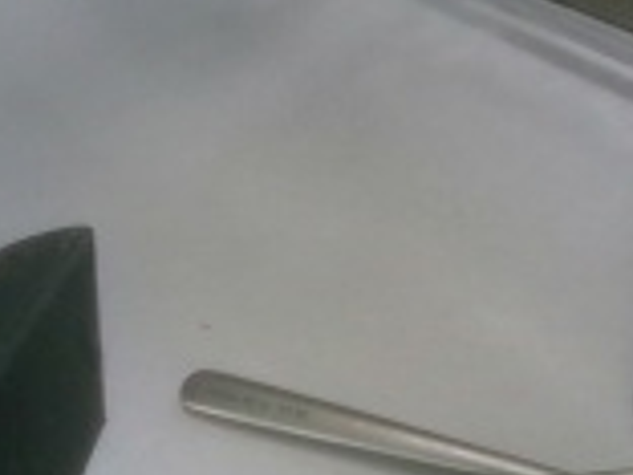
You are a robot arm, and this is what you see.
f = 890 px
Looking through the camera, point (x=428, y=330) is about 24.0 centimetres away.
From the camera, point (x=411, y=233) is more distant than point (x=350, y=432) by 3.6 centimetres.
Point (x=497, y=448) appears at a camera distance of 21.6 centimetres.
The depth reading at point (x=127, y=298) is 26.9 centimetres.
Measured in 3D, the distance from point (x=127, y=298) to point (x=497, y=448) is 11.9 centimetres.
